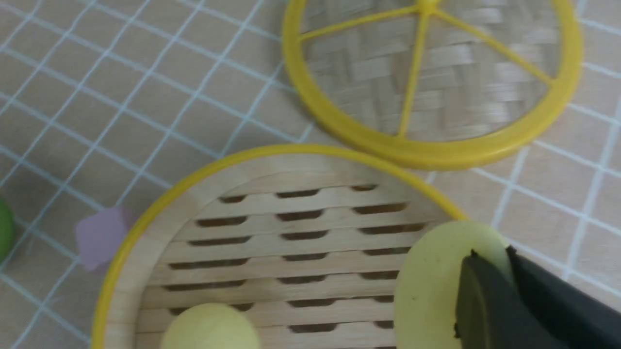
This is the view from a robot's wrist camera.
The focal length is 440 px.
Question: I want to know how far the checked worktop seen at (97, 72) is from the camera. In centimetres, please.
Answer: 41.5

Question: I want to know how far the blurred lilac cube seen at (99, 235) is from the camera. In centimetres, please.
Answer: 30.6

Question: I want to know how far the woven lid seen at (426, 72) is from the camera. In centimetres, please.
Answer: 30.9

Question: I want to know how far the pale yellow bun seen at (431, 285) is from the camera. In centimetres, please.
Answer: 12.5

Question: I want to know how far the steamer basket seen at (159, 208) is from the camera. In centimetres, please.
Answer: 26.1

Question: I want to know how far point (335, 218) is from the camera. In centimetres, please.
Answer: 27.8

